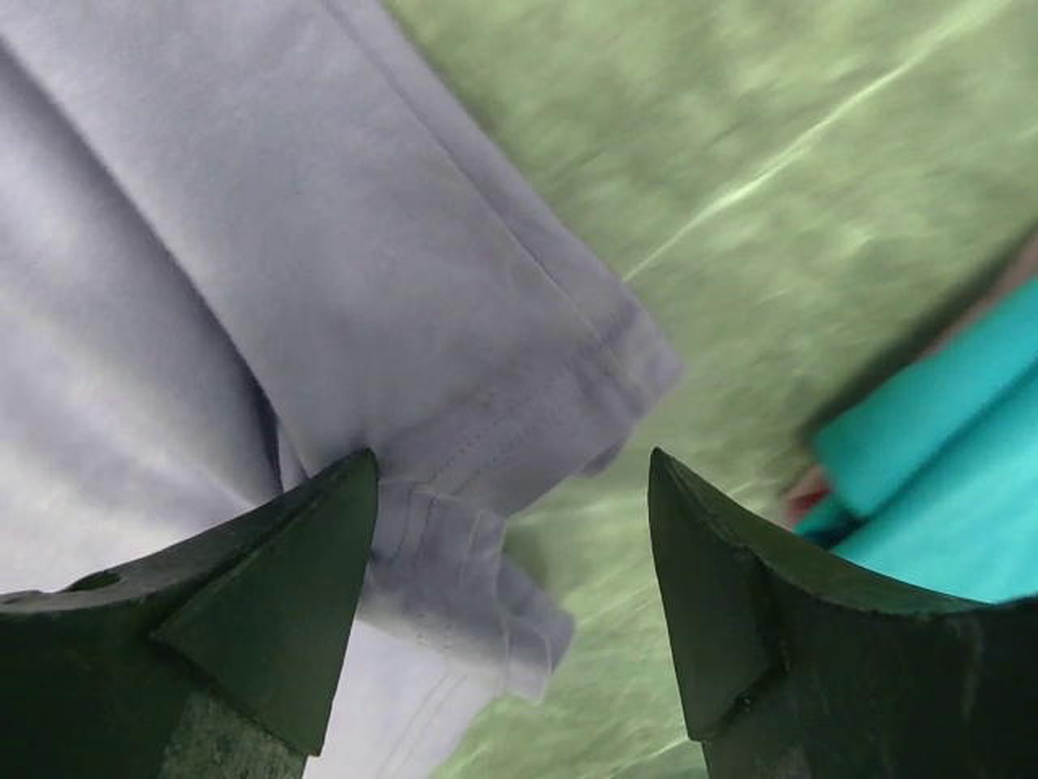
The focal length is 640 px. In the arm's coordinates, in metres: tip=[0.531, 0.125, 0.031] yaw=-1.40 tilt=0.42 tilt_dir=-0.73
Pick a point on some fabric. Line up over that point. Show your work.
Fabric: pixel (279, 266)
Spot straight below the gripper: (499, 445)
Error right in the picture: about -0.040 m
Error up in the picture: about 0.051 m
Picture right, in the arm's axes = (cos(yaw), sin(yaw)) = (cos(-1.40), sin(-1.40)) = (0.170, -0.985)
Picture up, in the arm's axes = (-sin(yaw), cos(yaw)) = (0.985, 0.170)
Move = error right * picture right + error up * picture up = -0.040 * (0.170, -0.985) + 0.051 * (0.985, 0.170) = (0.043, 0.048) m
Goal = tip + move = (0.531, 0.125) + (0.043, 0.048) = (0.574, 0.173) m
Length of the move = sqrt(0.043^2 + 0.048^2) = 0.064 m
Lined up already (within 0.02 m)? 0.064 >= 0.02, so no
